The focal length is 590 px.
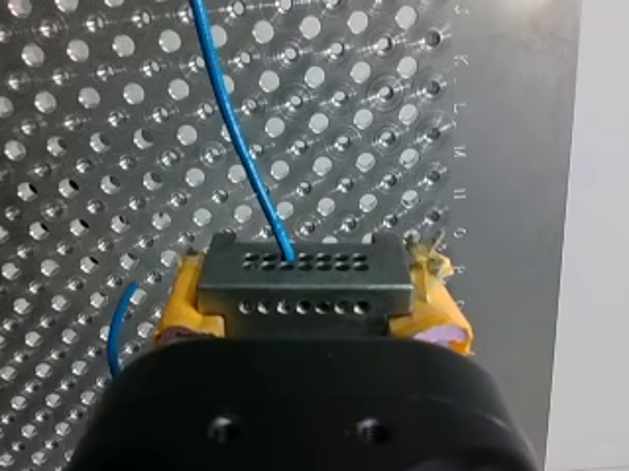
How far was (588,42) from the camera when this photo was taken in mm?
263

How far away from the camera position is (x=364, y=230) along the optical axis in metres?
0.288

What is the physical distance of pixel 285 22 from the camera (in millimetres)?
251

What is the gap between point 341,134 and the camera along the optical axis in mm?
270

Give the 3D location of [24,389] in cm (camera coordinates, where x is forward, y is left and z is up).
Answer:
(32.4, 16.1, -8.6)

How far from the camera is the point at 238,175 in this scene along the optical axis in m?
0.278

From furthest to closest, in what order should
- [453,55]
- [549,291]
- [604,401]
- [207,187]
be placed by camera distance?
[604,401], [549,291], [207,187], [453,55]

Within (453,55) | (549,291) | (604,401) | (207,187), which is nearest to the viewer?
(453,55)

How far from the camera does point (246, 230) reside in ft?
0.946

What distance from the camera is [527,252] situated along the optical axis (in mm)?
293

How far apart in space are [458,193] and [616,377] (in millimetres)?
154

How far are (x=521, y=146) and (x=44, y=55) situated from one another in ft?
0.710

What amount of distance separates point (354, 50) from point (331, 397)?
0.678 feet

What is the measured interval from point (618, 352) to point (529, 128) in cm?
14.6

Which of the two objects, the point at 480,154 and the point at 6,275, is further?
the point at 6,275

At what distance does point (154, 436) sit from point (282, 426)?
0.051ft

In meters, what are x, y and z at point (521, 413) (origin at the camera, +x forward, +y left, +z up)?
(0.331, -0.116, -0.099)

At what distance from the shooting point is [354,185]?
0.279 meters

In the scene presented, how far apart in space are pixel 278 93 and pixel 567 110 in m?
0.129

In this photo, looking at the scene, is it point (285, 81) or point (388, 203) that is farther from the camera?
point (388, 203)

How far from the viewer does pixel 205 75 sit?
25.9cm

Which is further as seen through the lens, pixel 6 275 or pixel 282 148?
pixel 6 275

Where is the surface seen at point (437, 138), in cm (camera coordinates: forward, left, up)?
(27.1, -5.6, 4.5)
